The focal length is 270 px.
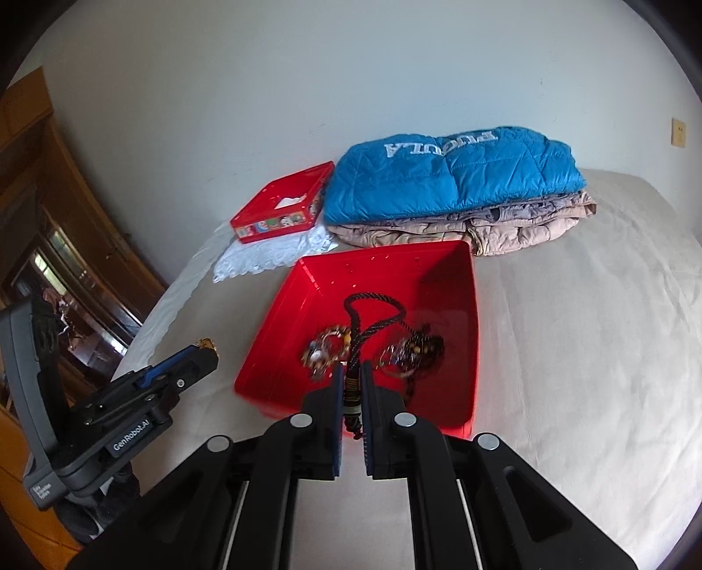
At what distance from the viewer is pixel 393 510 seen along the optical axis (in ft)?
0.628

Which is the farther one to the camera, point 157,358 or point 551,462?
point 157,358

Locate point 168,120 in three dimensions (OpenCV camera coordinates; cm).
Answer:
(-64.3, -62.7, 62.9)

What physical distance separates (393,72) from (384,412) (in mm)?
674

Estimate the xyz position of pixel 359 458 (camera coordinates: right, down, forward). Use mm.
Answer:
(9, 162, 240)

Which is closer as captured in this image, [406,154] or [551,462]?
[551,462]

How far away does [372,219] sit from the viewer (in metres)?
0.447

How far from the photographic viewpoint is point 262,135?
649 millimetres

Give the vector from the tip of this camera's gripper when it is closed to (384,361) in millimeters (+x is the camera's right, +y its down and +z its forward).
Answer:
(38, 37, 180)

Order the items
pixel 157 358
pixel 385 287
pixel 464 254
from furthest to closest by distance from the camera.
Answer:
1. pixel 157 358
2. pixel 385 287
3. pixel 464 254

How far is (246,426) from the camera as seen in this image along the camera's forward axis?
12.02 inches

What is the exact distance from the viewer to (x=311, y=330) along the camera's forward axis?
38.8cm

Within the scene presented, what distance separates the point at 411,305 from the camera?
356 mm

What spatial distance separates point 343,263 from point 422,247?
0.119 m

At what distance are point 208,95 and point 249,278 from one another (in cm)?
61.1

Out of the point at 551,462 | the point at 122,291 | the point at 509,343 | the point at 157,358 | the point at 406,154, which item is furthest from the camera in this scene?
the point at 122,291

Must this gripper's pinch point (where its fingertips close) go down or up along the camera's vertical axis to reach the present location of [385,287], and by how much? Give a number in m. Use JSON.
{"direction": "up", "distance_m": 0.053}

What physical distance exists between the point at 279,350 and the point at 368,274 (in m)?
0.170

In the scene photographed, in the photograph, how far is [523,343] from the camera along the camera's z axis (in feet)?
0.842

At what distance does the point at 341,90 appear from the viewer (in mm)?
515

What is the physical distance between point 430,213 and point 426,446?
1.310 ft

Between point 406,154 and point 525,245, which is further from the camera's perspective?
point 406,154

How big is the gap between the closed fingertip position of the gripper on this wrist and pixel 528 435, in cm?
20.2

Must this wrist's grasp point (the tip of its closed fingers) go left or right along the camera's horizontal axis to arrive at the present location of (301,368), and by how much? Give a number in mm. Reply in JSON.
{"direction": "left", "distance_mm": 67}

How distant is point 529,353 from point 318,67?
719 millimetres

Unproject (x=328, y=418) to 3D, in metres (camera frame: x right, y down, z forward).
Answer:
(-0.007, 0.039, 0.082)

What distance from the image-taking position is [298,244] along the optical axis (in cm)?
53.1
